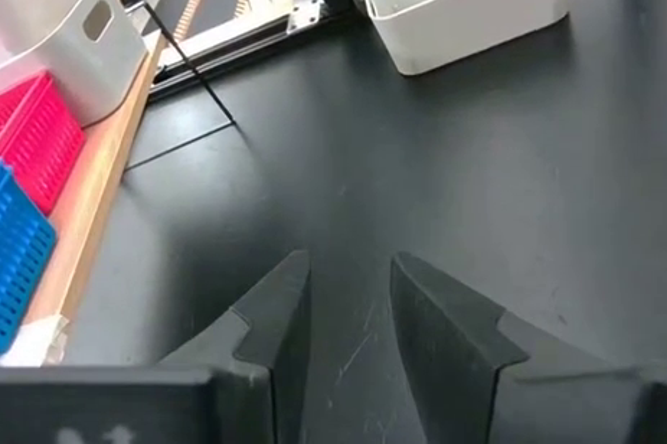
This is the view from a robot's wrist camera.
Operator: Is the red basket near (x=22, y=126) farther from the left or right edge of the photo?
(1) right (2) left
Robot: (1)
Operator: Would the test x > width / 2 evaluate to true for the red basket near (x=22, y=126)?
(1) no (2) yes
Robot: (1)
